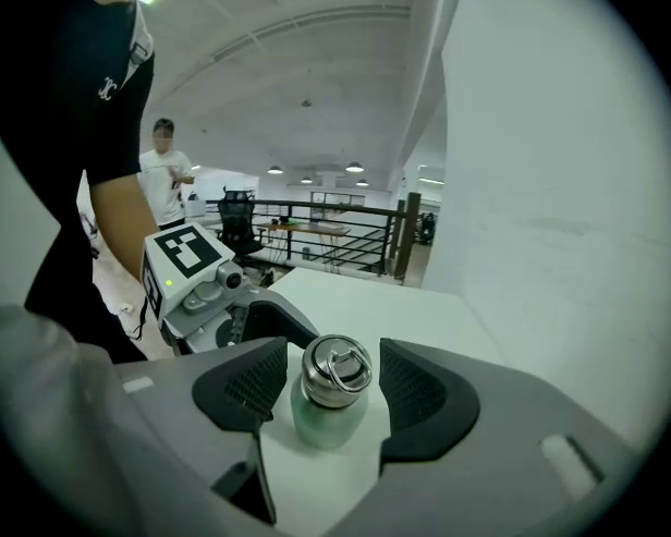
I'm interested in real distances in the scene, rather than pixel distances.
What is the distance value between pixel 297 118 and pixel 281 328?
5.028m

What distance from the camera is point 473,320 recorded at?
1.264ft

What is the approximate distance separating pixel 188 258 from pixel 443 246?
87.7cm

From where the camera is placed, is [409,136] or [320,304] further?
[409,136]

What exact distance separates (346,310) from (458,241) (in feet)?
1.778

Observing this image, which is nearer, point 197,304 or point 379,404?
point 197,304

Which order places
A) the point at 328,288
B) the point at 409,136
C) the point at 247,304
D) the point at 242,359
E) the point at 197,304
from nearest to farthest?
the point at 242,359 < the point at 197,304 < the point at 247,304 < the point at 328,288 < the point at 409,136

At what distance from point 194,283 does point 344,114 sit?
15.479ft

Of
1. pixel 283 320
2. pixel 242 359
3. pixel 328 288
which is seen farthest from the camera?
pixel 328 288

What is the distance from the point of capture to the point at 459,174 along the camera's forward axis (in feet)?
1.821

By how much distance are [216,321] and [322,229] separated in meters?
1.655

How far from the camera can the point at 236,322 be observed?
6.22 inches

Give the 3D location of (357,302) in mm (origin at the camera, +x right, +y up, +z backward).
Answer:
(62, -94, -450)

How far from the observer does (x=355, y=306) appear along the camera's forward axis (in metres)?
0.429

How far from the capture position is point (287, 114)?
3065 millimetres

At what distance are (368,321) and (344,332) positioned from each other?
0.072 meters

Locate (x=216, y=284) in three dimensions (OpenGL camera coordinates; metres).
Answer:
(-0.116, -0.017, -0.139)

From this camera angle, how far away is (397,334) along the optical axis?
0.346 metres

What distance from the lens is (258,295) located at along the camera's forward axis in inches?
7.16

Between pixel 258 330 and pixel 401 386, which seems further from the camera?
pixel 258 330

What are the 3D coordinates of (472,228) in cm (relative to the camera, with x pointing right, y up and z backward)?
(48.5, 13.7, -47.6)

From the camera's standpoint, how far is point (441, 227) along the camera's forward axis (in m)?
0.740

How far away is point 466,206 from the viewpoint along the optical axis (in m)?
0.513
